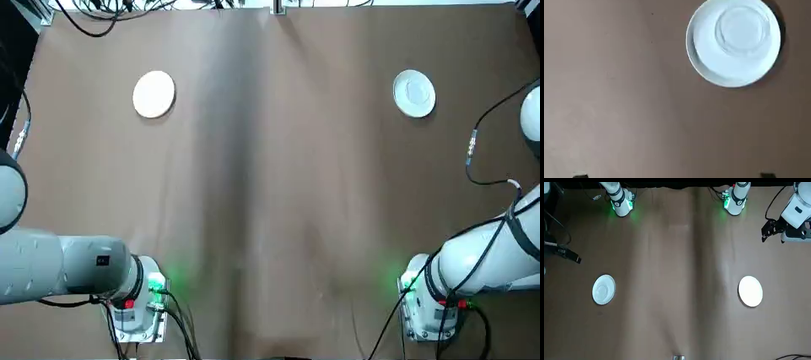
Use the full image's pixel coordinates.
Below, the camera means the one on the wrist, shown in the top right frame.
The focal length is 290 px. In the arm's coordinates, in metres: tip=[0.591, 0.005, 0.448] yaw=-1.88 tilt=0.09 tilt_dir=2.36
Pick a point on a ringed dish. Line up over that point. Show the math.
Ringed dish: pixel (733, 39)
Spot straight below the gripper: (698, 60)
Error right in the image ≈ 0.070 m
Error up in the image ≈ 0.042 m
Image right, in the arm's axes = (cos(yaw), sin(yaw)) = (cos(-1.88), sin(-1.88)) = (-0.304, -0.953)
Image up, in the arm's axes = (-sin(yaw), cos(yaw)) = (0.953, -0.304)
Move = error right · image right + error up · image up = 0.070 · (-0.304, -0.953) + 0.042 · (0.953, -0.304) = (0.019, -0.079) m
New position = tip + move = (0.591, 0.005) + (0.019, -0.079) = (0.610, -0.074) m
Length of the move = √(0.019² + (-0.079)²) = 0.081 m
Lined up already (within 0.02 m)? 0.081 ≥ 0.02, so no
